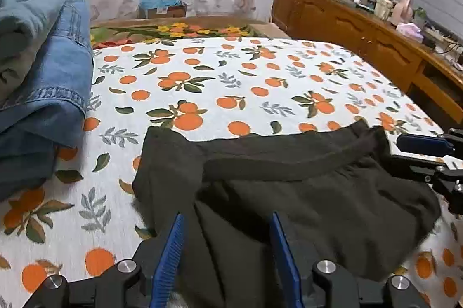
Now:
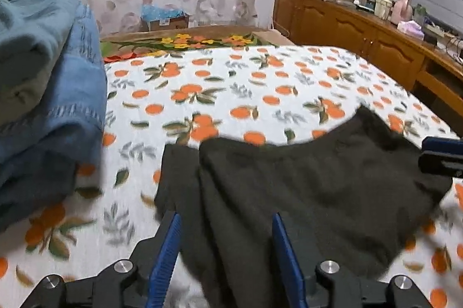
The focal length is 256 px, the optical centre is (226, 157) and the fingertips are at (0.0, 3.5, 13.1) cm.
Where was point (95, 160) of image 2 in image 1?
[75, 143]
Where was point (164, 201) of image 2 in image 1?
[142, 188]
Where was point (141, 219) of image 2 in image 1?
[118, 205]
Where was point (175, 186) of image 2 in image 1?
[155, 173]
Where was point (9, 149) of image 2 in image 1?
out of view
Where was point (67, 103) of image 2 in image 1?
[49, 85]
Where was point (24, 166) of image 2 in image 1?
[4, 147]
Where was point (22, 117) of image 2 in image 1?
[5, 98]
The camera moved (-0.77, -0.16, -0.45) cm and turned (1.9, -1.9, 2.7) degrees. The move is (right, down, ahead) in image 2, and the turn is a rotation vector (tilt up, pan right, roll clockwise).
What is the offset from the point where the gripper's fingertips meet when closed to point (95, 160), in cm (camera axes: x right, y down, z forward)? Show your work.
In image 1: (75, 143)
Lens distortion: too large to triangulate
Estimated depth ≈ 16.5 cm
Right of the camera ≈ -9.4 cm
Down from the camera ≈ 0.2 cm
Offset = (right, down, depth) - fingertips = (-9.4, 0.2, 16.5) - (0.0, 3.5, 13.1) = (-9.4, -3.3, 3.4) cm
Is that point where the fingertips would close? no
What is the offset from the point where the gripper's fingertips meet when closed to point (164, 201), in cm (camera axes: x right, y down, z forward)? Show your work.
In image 1: (142, 188)
Lens distortion: too large to triangulate
Estimated depth ≈ 16.6 cm
Right of the camera ≈ -4.2 cm
Down from the camera ≈ 3.0 cm
Offset = (right, down, depth) - fingertips = (-4.2, 3.0, 16.6) - (0.0, 3.5, 13.1) = (-4.2, -0.5, 3.5) cm
Is that point where the fingertips would close? no
